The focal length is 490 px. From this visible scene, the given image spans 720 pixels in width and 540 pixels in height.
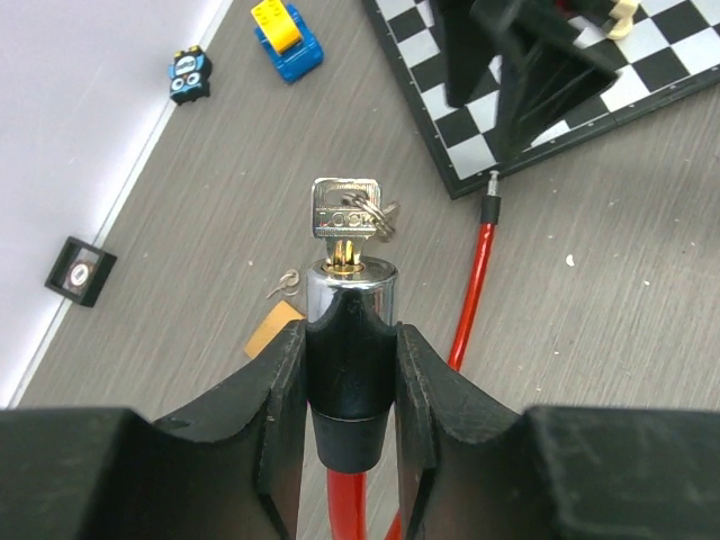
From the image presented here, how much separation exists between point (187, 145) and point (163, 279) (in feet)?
0.566

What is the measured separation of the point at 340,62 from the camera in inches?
22.26

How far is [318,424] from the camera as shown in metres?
0.135

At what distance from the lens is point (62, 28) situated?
0.506m

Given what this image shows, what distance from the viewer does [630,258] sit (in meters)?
0.418

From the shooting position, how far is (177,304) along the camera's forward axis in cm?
54.8

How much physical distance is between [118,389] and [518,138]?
49.3 cm

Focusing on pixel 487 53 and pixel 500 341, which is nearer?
pixel 487 53

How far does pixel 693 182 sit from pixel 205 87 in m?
0.540

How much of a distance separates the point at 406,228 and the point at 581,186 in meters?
0.166

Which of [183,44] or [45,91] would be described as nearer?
[45,91]

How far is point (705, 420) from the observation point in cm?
3.4

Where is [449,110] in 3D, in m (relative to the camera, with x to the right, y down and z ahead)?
(0.089, -0.158, 0.483)

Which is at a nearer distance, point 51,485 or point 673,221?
point 51,485

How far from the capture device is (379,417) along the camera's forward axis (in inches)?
5.27

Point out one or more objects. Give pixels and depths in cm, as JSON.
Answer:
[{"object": "chrome lock barrel", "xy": [351, 295], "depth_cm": 12.0}, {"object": "key", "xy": [343, 213], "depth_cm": 12.8}]

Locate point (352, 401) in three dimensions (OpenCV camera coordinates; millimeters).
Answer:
(-2, 35, 128)

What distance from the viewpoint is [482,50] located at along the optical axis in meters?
0.311
